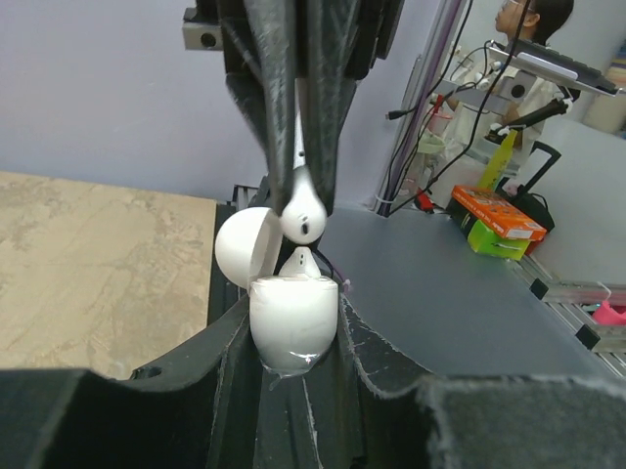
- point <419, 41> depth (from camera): 0.66 m
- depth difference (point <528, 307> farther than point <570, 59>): 0.13 m
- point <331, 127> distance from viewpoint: 0.11 m
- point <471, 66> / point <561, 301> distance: 0.45 m
